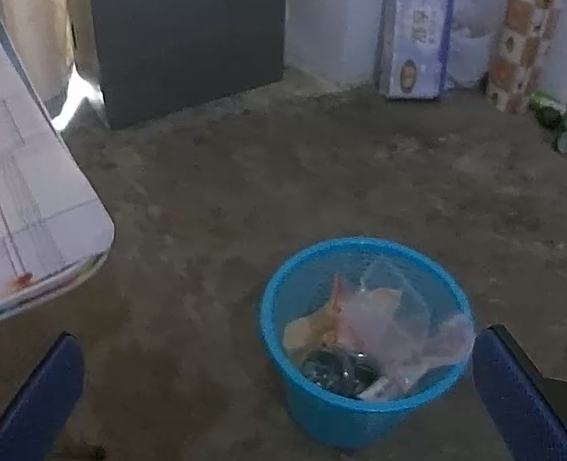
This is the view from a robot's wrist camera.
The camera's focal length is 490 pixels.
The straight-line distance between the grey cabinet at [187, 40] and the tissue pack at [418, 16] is 0.625 m.
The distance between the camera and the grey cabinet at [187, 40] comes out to 1.129 m.
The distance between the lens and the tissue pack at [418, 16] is 1.197 m.
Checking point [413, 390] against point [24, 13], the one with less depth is point [413, 390].
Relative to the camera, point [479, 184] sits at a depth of 1.090 m.
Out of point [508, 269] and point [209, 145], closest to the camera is point [508, 269].
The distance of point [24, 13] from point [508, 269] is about 1.258 m.
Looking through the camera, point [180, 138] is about 1.168 m away.
